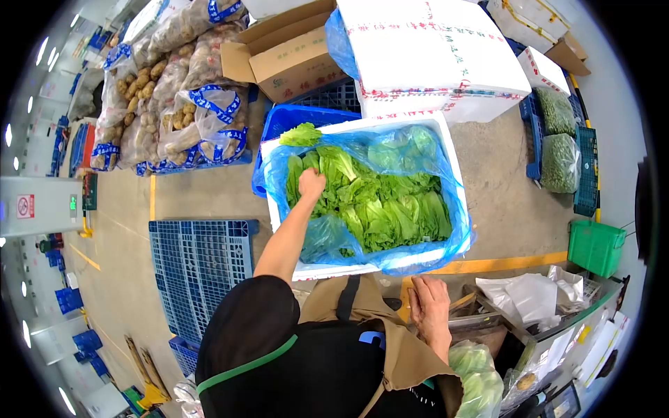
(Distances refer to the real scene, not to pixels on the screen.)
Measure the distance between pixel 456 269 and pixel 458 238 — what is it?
0.837 metres

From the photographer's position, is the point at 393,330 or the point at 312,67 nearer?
the point at 393,330

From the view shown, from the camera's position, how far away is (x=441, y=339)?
296 mm

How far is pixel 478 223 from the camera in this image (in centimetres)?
118.3

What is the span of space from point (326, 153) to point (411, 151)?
0.272m

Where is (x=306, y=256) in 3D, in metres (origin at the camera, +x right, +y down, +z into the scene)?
(-0.067, 0.154, 0.725)

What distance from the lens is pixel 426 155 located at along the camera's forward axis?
584 mm

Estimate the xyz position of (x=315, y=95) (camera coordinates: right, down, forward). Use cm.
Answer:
(-6.1, -69.0, 114.3)

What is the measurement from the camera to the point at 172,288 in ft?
4.611

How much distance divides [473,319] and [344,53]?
1157 millimetres

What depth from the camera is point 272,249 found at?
1.323 ft

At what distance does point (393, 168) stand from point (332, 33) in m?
0.472

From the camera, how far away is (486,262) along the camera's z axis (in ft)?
3.678

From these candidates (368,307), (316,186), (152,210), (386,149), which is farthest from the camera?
(152,210)

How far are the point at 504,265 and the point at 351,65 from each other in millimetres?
1554

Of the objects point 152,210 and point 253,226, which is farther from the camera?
point 152,210

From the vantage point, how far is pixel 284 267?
0.395 m

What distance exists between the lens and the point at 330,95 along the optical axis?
3.727 feet

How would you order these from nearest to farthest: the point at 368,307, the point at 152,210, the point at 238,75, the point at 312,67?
the point at 368,307 → the point at 238,75 → the point at 312,67 → the point at 152,210

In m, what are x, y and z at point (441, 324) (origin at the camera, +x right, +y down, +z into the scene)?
(0.204, 0.199, 0.299)

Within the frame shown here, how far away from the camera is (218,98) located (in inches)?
35.77

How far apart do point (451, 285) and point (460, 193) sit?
0.950 m

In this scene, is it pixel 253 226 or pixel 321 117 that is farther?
pixel 253 226
